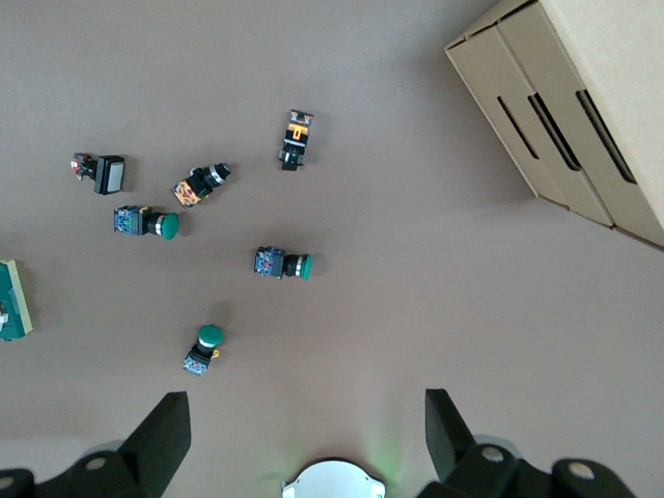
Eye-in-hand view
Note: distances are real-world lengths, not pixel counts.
distance from the spot at pixel (522,349) to the spot at pixel (436,441) is roughly 59.2 centimeters
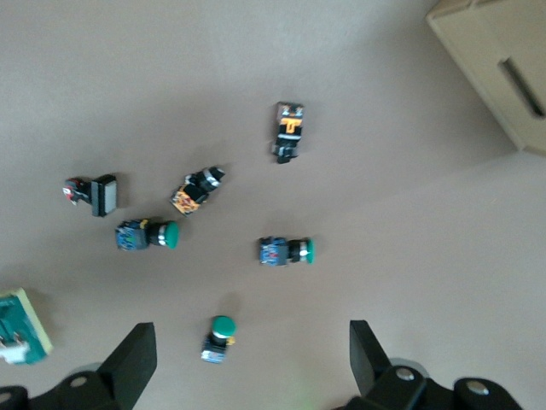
distance from the spot at pixel (405,307) to the spot at pixel (339,163) is roughly 29.4 centimeters
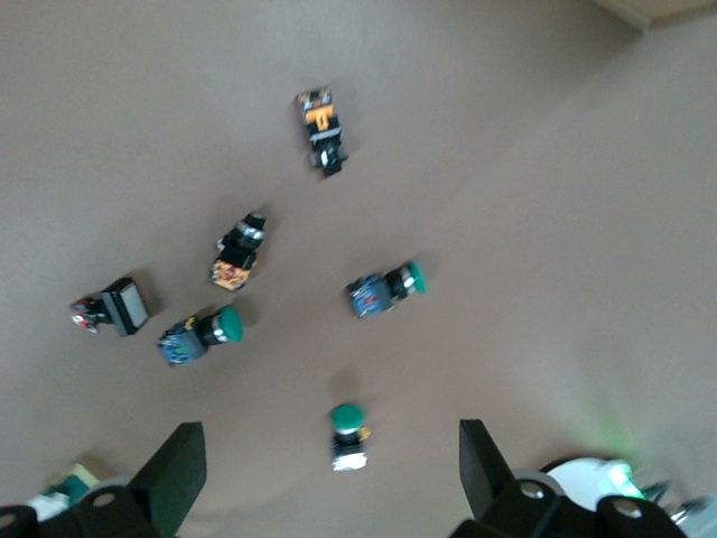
distance from the spot at pixel (334,104) to the spot at pixel (692,424) is roughly 69.1 centimeters
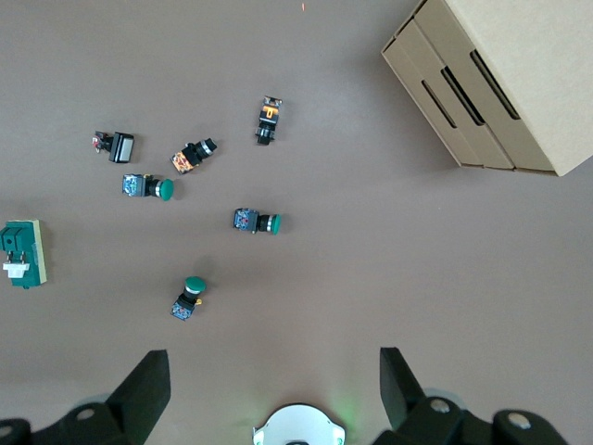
distance from the spot at pixel (309,309) to the spot at pixel (283,225) is roughly 17.1 centimeters
